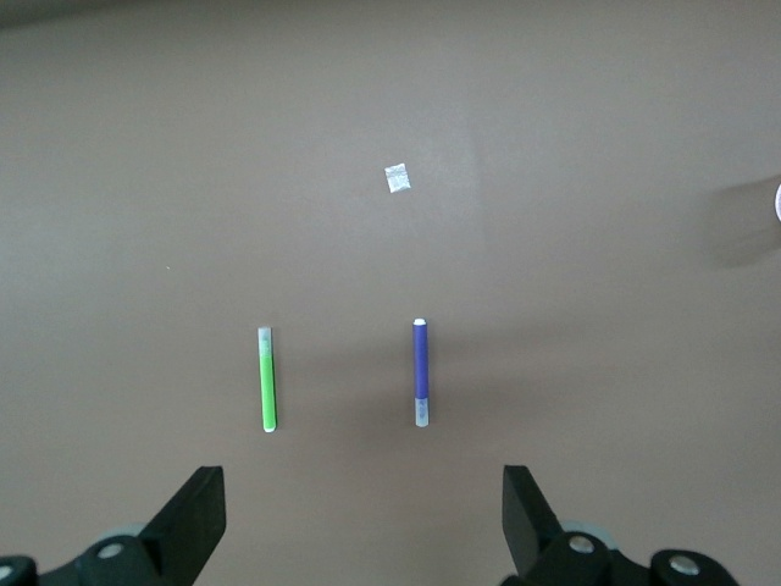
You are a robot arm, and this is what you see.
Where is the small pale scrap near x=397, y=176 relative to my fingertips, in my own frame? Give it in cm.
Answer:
1.3 cm right / 17.0 cm up / 40.6 cm forward
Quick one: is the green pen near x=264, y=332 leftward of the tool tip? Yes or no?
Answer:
yes
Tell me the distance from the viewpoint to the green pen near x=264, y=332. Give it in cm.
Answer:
about 58.3 cm
